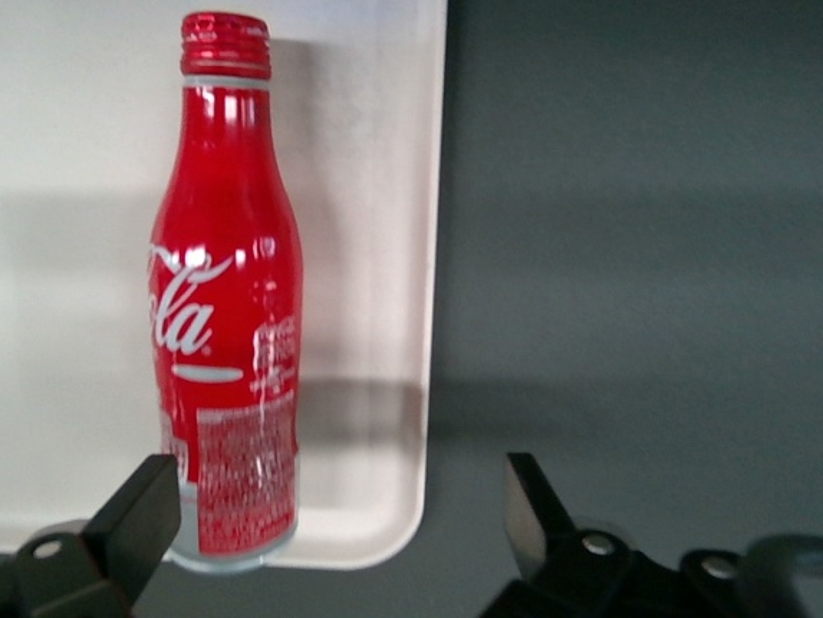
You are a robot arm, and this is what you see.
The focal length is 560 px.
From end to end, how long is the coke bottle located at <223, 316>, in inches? 6.9 inches
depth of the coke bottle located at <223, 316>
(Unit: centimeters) 17.2 centimeters
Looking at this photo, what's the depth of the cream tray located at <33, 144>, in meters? 0.214 meters
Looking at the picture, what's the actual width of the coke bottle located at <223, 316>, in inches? 2.0 inches
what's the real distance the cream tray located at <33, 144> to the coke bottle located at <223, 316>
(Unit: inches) 4.5 inches
